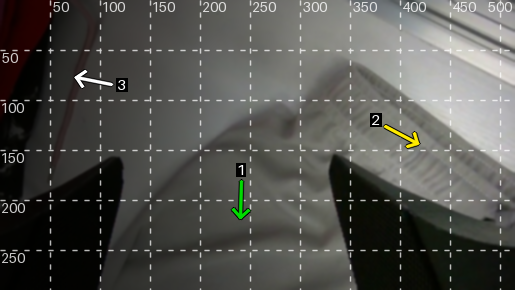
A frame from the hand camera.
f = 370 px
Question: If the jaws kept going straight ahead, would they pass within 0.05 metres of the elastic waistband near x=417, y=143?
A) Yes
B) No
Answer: B)

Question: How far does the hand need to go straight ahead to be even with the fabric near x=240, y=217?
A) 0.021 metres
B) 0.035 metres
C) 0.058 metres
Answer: B)

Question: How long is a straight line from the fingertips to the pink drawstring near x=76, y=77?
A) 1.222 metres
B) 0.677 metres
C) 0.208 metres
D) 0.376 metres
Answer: C)

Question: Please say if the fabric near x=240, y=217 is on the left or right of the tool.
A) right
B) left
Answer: A)

